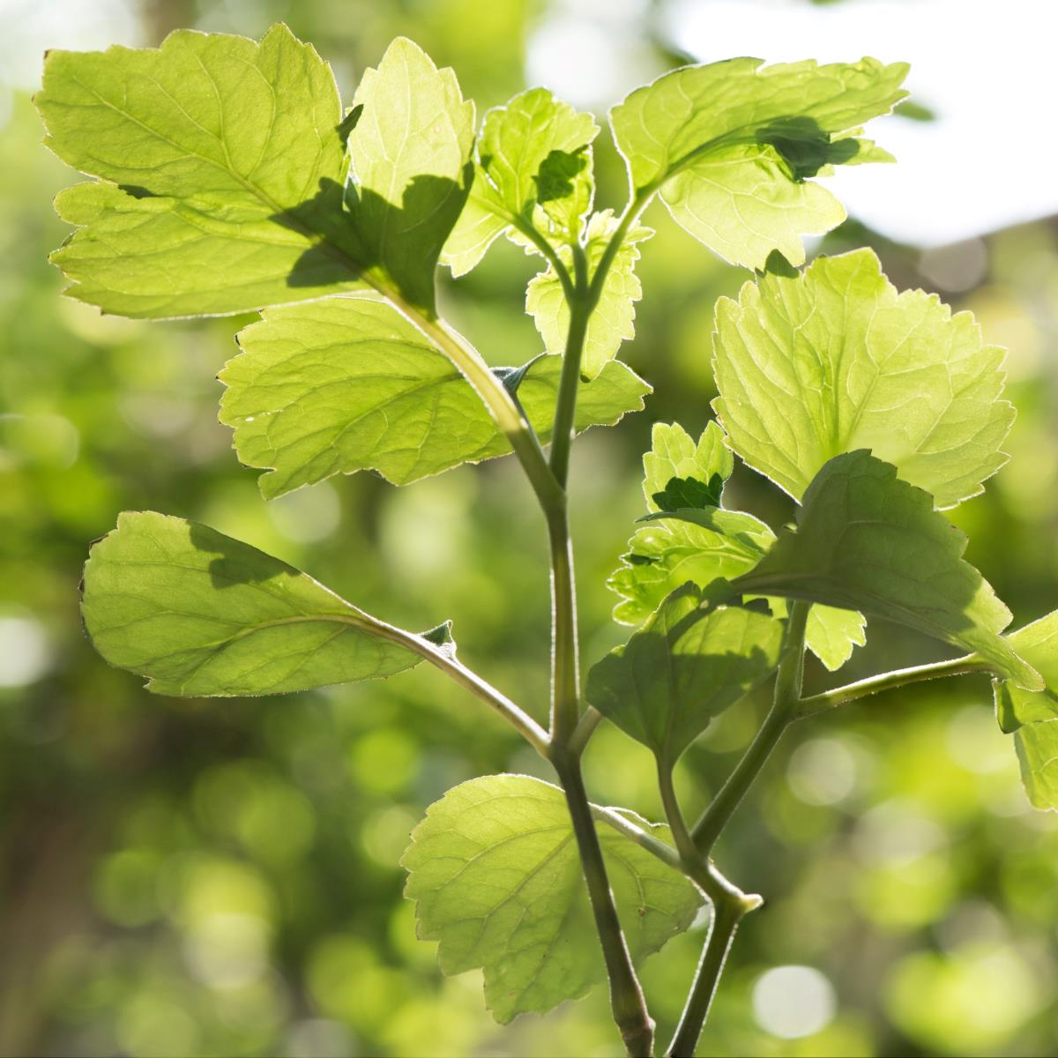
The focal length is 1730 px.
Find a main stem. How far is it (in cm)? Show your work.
Position in the image: (568, 697)
Edge pixels: (575, 247), (631, 1053)
Apparent span = sqrt((631 - 575)^2 + (1053 - 247)^2) = 808 px
Physical span ≈ 11.8 cm
Distance from the camera = focal length * physical span / apparent span = 1730 * 11.8 / 808 = 25.3 cm
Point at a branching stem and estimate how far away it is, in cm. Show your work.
Position in the image: (763, 735)
Edge pixels: (705, 853), (808, 604)
Apparent span = sqrt((808 - 705)^2 + (853 - 604)^2) = 269 px
Physical span ≈ 4.0 cm
Distance from the camera = focal length * physical span / apparent span = 1730 * 4.0 / 269 = 25.7 cm
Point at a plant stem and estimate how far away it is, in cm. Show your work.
Position in the image: (562, 522)
Edge pixels: (562, 741), (575, 247)
Apparent span = sqrt((575 - 562)^2 + (741 - 247)^2) = 494 px
Physical span ≈ 7.3 cm
Distance from the camera = focal length * physical span / apparent span = 1730 * 7.3 / 494 = 25.6 cm
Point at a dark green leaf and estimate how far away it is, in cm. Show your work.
Position in the image: (888, 562)
Edge pixels: (799, 511), (1042, 682)
Apparent span = sqrt((1042 - 799)^2 + (682 - 511)^2) = 297 px
Physical span ≈ 4.1 cm
Distance from the camera = focal length * physical span / apparent span = 1730 * 4.1 / 297 = 23.9 cm
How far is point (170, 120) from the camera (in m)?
0.251
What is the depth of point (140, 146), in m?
0.252
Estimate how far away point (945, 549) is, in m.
0.239
